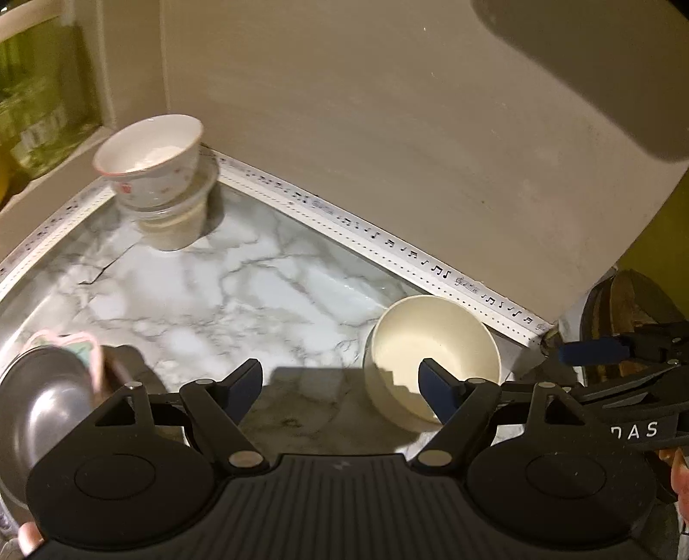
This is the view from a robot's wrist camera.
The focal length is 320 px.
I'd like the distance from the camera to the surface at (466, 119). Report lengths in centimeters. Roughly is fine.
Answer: It's roughly 18 cm from the lens.
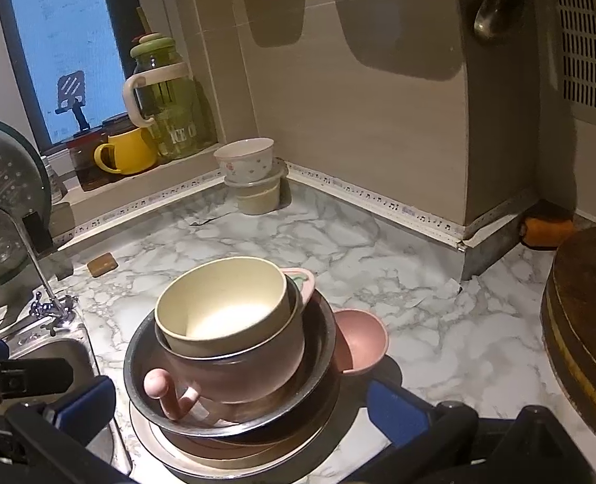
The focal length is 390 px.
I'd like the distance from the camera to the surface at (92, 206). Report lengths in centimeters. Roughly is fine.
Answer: It's roughly 63 cm from the lens.
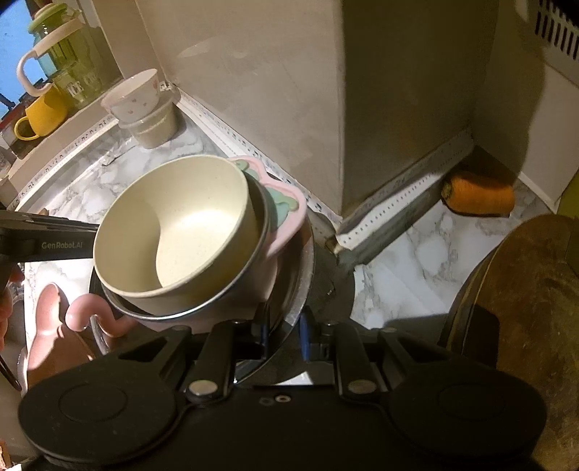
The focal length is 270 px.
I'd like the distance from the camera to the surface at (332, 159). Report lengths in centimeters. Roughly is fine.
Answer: It's roughly 16 cm from the lens.
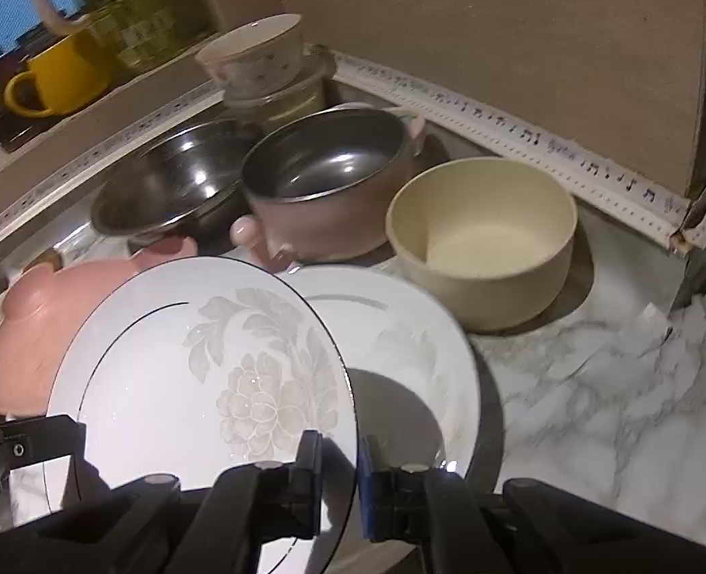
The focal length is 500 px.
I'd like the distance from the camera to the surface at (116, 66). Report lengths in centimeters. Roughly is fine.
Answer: It's roughly 47 cm from the lens.
